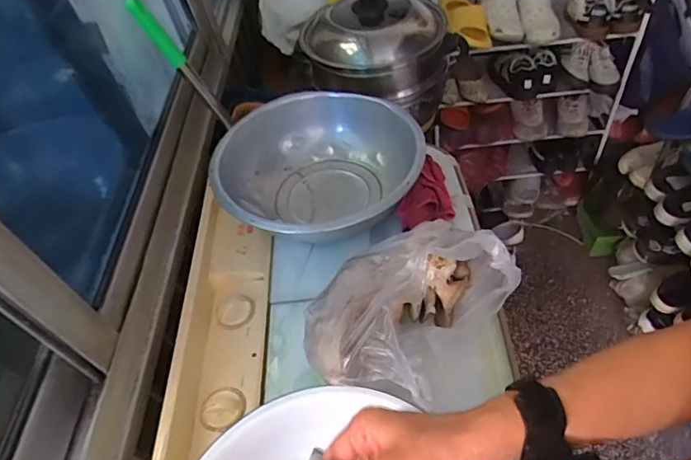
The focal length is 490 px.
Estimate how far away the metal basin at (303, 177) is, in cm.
80.9
